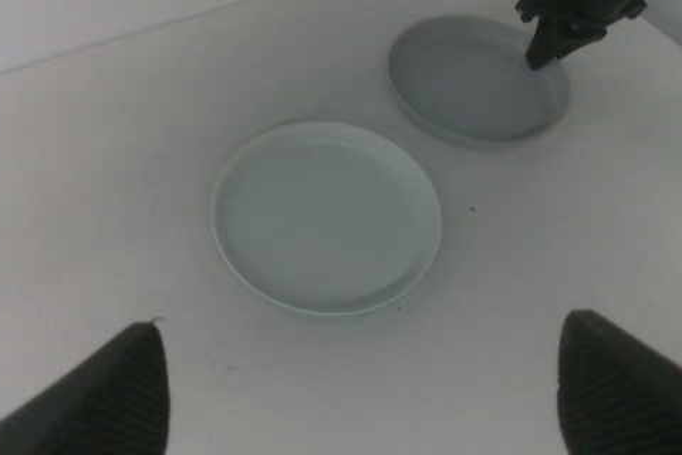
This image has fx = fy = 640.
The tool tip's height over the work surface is 0.329 m.
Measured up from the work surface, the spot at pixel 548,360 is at 0.000 m.
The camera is 0.440 m above the work surface.
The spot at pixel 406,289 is 0.015 m above the work surface.
